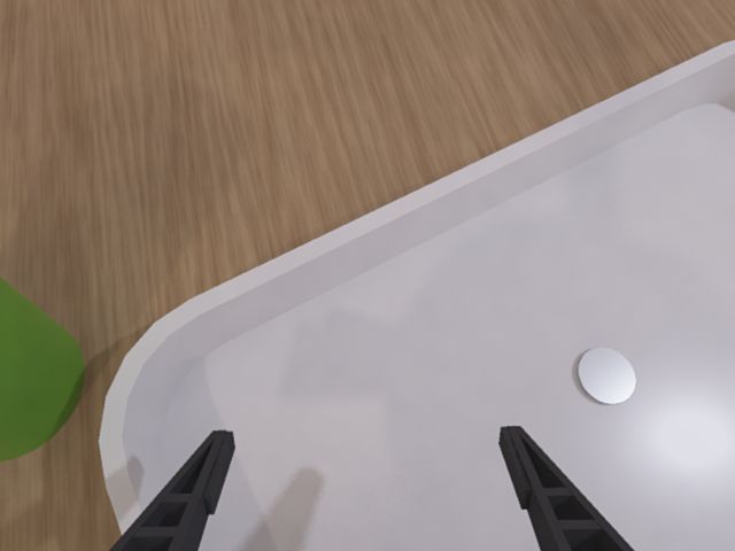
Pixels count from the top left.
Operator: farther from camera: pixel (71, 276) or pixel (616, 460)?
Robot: pixel (71, 276)
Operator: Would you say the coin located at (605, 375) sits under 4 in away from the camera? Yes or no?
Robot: no
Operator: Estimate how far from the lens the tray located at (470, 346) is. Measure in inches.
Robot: 6.8 in
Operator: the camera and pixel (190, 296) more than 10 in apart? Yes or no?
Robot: no
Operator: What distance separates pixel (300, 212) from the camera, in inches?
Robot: 7.6 in
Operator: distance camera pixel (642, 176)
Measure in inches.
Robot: 7.9 in
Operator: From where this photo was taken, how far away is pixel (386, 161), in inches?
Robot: 8.0 in
